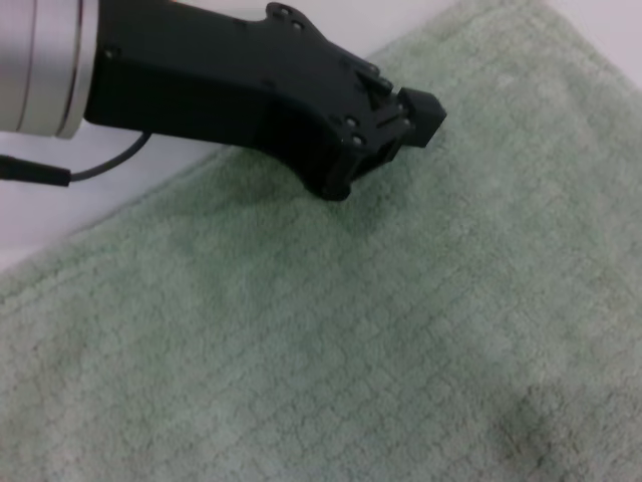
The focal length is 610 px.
- What's the distance to the point at (405, 337) from the camera position?
(A) 15 inches (B) 6 inches (C) 9 inches (D) 26 inches
- (C)
- is the towel located at (351, 351) behind the point at (213, 21) depth-wise
(A) No (B) Yes
- (B)
- What's the distance from my viewpoint to the point at (199, 417)?
(A) 3 inches (B) 5 inches (C) 9 inches (D) 2 inches
- (C)
- Which is nearer to us in this shot, the point at (98, 47) or the point at (73, 339)?
(A) the point at (98, 47) (B) the point at (73, 339)
- (A)
- What's the camera depth reading for the point at (192, 395)?
(A) 13 inches (B) 9 inches
- (B)
- How far away does the point at (219, 277) sit from the point where this was shot?
(A) 16 inches (B) 25 inches (C) 10 inches (D) 40 inches
- (C)
